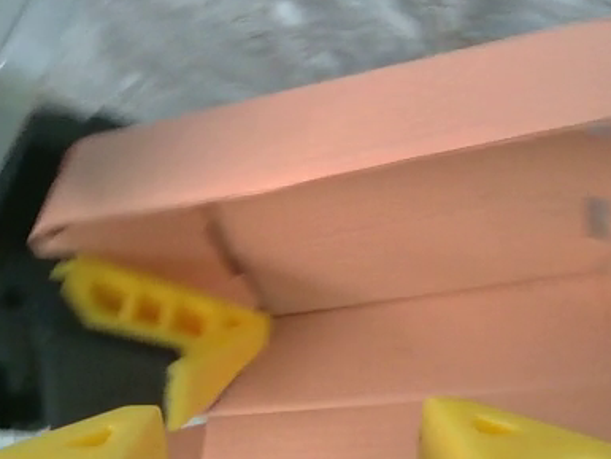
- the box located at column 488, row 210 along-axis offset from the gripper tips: 3.9in
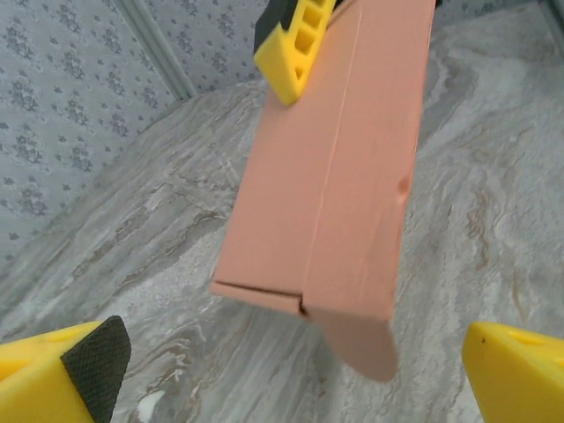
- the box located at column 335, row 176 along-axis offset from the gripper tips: 2.2in
